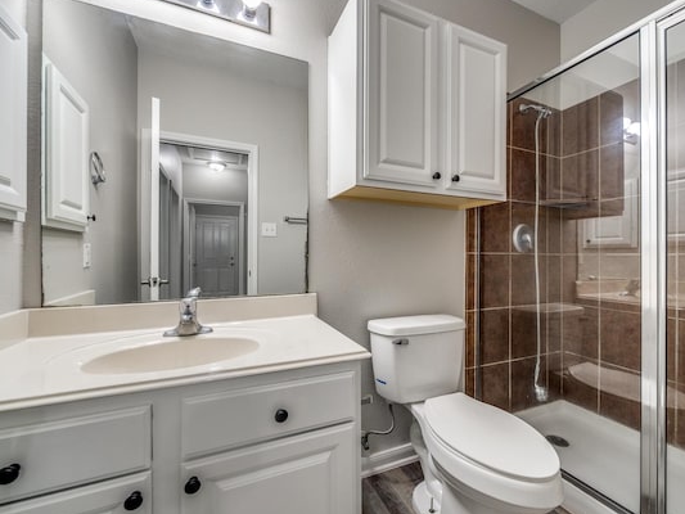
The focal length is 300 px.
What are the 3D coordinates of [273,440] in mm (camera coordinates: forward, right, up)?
(775, -172, -467)

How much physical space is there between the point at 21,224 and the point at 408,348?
1404mm

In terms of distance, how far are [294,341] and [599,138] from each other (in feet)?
6.27

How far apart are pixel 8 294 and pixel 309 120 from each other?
3.84ft

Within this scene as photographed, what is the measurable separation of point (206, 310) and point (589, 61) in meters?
2.13

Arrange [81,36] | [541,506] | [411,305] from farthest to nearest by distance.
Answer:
[411,305] → [81,36] → [541,506]

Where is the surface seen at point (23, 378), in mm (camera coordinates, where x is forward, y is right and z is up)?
(693, -685, -263)

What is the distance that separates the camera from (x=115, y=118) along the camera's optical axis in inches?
44.7

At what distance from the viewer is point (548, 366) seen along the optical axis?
1.75 metres

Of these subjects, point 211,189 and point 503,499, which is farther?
point 211,189

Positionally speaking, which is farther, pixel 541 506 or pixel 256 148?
pixel 256 148

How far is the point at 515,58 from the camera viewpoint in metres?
1.78

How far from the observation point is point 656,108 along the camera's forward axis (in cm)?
115

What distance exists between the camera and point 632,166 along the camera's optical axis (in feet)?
4.45

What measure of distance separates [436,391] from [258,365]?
91 cm

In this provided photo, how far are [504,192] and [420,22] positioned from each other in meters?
0.79

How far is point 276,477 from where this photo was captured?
781mm

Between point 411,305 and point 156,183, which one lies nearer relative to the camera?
point 156,183

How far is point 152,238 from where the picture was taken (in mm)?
1168

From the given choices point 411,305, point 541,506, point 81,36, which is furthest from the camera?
point 411,305

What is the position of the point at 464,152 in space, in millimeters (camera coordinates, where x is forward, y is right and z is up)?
(1275, 536, 454)

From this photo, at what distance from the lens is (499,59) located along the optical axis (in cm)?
133

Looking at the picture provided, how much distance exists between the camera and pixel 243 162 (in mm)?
1278
